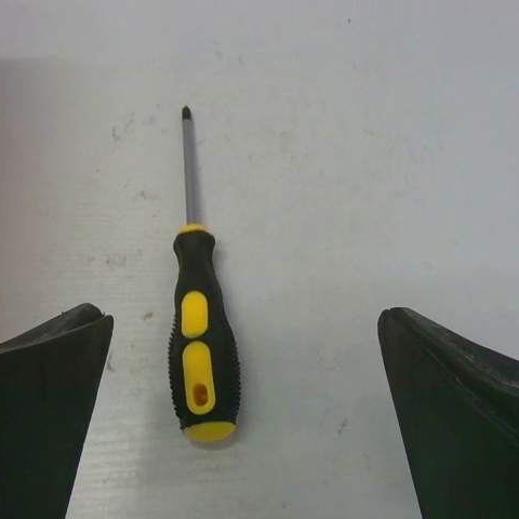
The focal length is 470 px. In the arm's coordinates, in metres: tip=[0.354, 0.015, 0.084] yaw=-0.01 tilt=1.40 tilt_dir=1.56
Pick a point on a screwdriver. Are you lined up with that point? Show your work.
Screwdriver: pixel (203, 364)
Where the gripper would land if lowered straight down: (240, 368)
Gap right in the image ~ -0.015 m
Gap up in the image ~ -0.001 m
Image right, in the arm's axes = (cos(yaw), sin(yaw)) = (cos(-0.01), sin(-0.01)) = (1.000, -0.010)
Image up, in the arm's axes = (-sin(yaw), cos(yaw)) = (0.010, 1.000)
Move = gap right * image right + gap up * image up = -0.015 * (1.000, -0.010) + (-0.001) * (0.010, 1.000) = (-0.015, -0.001) m
Target = tip + move = (0.354, 0.015) + (-0.015, -0.001) = (0.339, 0.014) m
Length of the move = sqrt((-0.015)**2 + (-0.001)**2) = 0.015 m
Lined up (within 0.02 m)? 0.015 < 0.02, so yes
